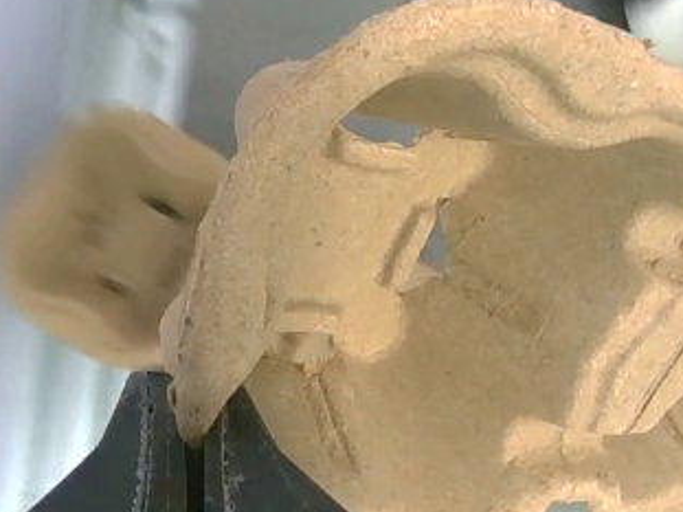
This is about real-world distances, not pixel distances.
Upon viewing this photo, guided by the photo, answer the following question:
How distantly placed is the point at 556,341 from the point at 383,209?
0.04m

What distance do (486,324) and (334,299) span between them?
3.3cm

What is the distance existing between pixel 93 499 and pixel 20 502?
40.5 centimetres

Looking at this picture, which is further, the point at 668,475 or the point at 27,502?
the point at 27,502

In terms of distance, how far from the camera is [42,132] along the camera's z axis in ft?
1.43

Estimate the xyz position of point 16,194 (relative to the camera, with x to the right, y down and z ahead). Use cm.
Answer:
(-14.7, -2.8, 37.5)

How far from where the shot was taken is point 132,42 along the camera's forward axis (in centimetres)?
47.9

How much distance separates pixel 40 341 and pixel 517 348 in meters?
0.34

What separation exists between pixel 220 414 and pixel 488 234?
0.09m

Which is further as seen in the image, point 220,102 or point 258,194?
point 220,102

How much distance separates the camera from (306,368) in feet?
0.60

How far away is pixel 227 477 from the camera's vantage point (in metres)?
0.10

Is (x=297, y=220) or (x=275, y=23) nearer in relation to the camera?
(x=297, y=220)

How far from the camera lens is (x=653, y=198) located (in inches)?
6.29

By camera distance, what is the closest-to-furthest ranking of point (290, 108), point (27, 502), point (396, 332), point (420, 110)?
1. point (290, 108)
2. point (420, 110)
3. point (396, 332)
4. point (27, 502)

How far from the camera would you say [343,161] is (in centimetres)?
16.3

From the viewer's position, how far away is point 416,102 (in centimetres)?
13.8

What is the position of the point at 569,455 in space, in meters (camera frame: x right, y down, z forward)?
(0.045, 0.040, 0.178)

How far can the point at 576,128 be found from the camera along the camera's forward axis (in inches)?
5.29

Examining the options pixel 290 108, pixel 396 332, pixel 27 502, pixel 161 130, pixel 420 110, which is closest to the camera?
pixel 290 108

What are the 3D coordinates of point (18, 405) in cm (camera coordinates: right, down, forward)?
(-17.4, 8.1, 44.5)

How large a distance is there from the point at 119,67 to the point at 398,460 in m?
0.36

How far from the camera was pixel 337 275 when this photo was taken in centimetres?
18.2
